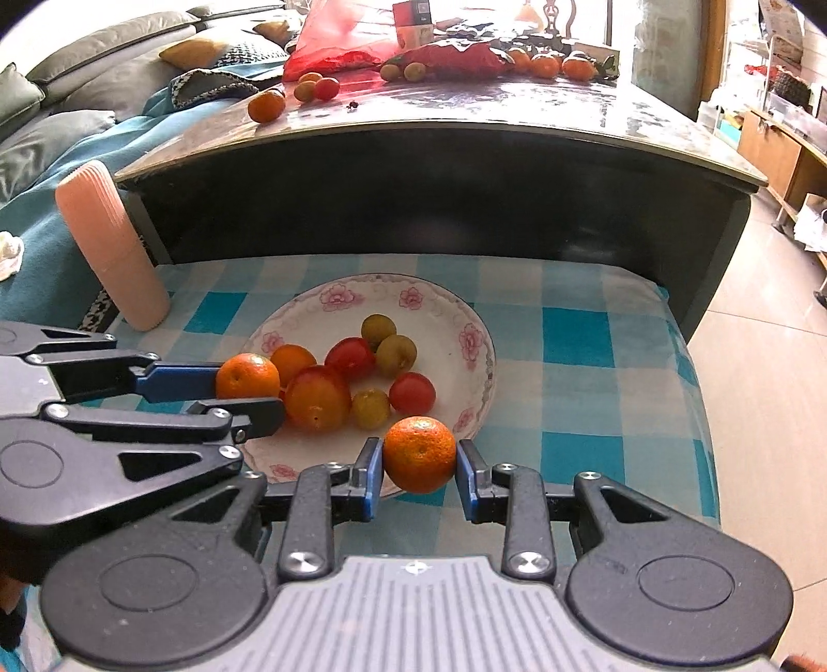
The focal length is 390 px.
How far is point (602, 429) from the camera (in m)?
0.231
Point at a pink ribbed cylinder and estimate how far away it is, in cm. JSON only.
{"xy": [116, 246], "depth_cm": 26.9}
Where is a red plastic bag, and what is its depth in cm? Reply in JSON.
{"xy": [342, 33], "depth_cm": 50.2}
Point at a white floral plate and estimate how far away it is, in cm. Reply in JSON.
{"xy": [455, 348], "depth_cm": 27.0}
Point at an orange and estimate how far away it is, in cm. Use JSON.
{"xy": [417, 448], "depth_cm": 13.3}
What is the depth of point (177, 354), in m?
0.321
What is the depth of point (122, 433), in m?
0.089
